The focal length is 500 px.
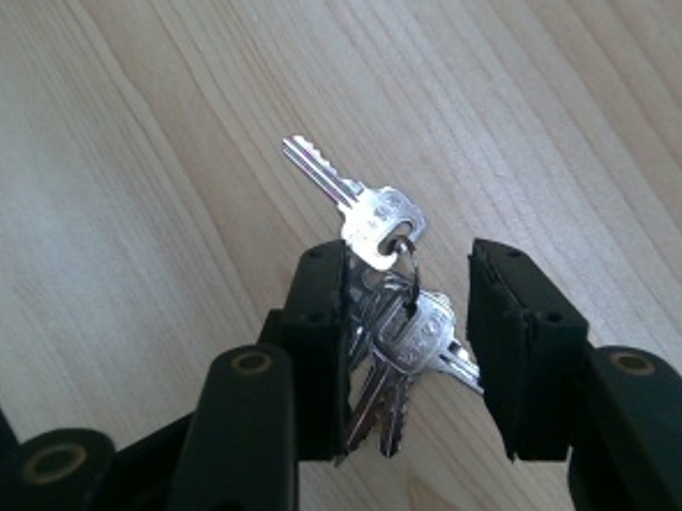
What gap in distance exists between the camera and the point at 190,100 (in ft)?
0.534

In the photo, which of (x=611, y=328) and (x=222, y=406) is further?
(x=611, y=328)

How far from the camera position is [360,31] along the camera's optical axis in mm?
158

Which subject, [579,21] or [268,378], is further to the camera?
[579,21]

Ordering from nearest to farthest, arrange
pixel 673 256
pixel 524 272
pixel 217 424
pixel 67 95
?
pixel 217 424
pixel 524 272
pixel 673 256
pixel 67 95

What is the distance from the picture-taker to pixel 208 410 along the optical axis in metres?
0.061

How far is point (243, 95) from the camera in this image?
6.34 inches

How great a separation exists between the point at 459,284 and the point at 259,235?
0.064m

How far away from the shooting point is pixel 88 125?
166 millimetres

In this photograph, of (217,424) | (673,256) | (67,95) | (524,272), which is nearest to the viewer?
(217,424)

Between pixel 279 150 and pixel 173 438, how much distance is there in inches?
4.26

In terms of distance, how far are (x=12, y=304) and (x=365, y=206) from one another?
11.8cm

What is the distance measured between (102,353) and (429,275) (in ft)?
0.347

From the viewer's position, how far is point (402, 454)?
151mm

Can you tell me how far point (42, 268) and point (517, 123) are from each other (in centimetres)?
15.7

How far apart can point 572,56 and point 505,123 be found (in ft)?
0.097

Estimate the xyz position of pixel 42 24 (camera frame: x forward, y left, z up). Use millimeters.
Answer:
(169, 98, 76)

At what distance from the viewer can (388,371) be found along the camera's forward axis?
150 millimetres

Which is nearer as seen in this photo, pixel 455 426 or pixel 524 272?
pixel 524 272

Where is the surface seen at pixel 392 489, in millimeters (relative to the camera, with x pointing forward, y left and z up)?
(151, -16, -71)

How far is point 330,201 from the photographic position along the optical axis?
15.7cm

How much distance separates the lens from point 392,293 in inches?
5.85

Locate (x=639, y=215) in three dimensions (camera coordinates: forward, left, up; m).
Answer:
(0.147, -0.091, 0.012)
